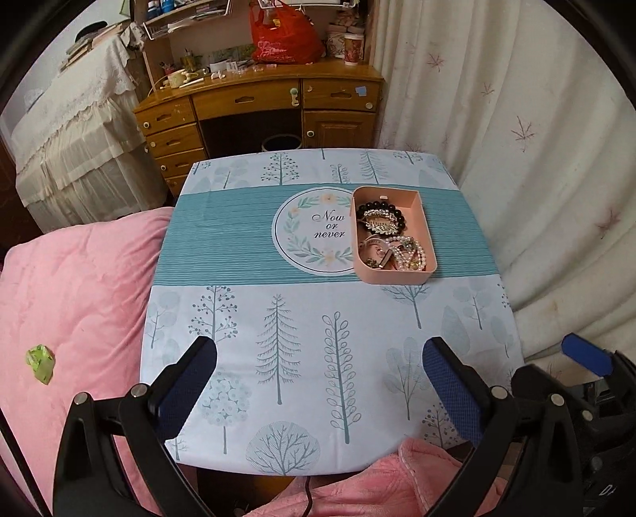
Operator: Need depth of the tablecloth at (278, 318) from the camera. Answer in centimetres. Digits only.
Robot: 35.4
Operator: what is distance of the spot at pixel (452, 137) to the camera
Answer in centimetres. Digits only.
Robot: 52.3
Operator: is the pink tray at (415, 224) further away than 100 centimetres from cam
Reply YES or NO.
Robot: NO
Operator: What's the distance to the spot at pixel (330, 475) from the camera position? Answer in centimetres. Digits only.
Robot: 24.5
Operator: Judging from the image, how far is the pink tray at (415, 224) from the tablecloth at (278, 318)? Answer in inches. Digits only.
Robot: 11.9
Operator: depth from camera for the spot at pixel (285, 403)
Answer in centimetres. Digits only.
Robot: 29.4
